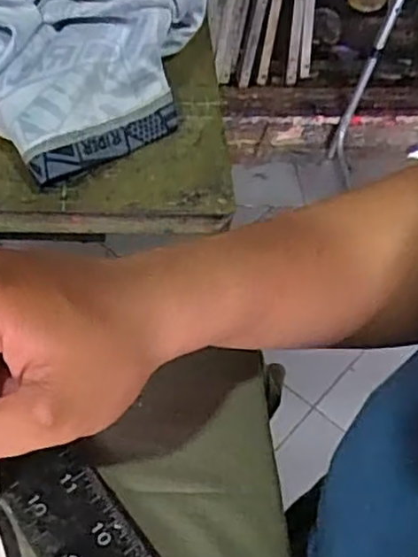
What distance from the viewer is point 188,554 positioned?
256 mm

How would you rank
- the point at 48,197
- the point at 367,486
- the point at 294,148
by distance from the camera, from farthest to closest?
the point at 294,148 > the point at 48,197 > the point at 367,486

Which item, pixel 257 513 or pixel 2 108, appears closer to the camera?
pixel 257 513

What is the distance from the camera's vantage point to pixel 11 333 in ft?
0.67

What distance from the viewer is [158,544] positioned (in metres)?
0.26

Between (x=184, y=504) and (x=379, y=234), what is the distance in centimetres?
14.1

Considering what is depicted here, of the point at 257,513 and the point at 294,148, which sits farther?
the point at 294,148

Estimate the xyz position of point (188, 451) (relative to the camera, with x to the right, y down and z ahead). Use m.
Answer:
(-0.010, 0.078, 0.283)

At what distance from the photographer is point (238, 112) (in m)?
1.82

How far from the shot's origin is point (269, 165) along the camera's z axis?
1888mm

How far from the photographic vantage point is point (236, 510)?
267mm

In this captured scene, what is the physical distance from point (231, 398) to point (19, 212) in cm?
16.0

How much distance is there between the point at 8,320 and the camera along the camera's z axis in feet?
0.66

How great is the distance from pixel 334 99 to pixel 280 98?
146 millimetres

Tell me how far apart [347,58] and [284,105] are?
1.099 feet

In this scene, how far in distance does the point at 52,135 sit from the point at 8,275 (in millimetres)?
171

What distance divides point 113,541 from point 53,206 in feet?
0.63

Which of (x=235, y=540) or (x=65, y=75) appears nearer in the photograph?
(x=235, y=540)

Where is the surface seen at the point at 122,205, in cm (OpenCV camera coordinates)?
(-5.1, -4.2, 36.6)

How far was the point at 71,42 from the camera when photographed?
38.8cm

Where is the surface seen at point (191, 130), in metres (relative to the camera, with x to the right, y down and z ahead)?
(-0.013, -0.092, 0.413)

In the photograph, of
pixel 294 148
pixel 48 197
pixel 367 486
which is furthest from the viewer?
pixel 294 148

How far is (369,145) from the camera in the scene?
6.475 ft
